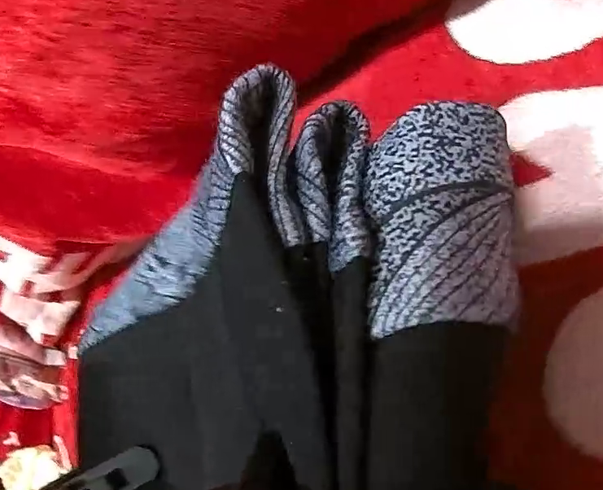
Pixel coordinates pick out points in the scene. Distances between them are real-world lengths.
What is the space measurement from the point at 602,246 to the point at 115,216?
1.063 ft

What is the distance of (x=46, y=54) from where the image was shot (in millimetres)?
182

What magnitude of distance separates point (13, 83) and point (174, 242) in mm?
118

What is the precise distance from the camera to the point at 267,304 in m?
0.118

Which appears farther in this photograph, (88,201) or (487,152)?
(88,201)

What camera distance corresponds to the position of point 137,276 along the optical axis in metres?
0.232

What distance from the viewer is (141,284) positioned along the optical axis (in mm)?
231

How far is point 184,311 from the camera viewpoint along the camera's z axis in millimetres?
209

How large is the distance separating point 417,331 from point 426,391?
0.040 feet

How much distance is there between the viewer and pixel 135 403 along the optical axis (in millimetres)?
240

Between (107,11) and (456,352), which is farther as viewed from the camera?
(107,11)

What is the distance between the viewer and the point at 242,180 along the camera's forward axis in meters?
0.125

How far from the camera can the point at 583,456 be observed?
0.390ft

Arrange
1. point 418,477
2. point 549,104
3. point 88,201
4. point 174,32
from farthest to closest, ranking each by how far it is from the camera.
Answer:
point 88,201
point 174,32
point 549,104
point 418,477

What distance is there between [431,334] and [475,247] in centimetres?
2.1

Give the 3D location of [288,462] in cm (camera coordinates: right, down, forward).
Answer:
(-0.4, 5.1, 11.1)

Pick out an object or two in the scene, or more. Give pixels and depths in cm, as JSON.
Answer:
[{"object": "pants", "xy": [373, 382], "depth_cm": 10.3}]

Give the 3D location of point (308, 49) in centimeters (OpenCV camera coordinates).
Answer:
(0.1, -8.5, 20.7)
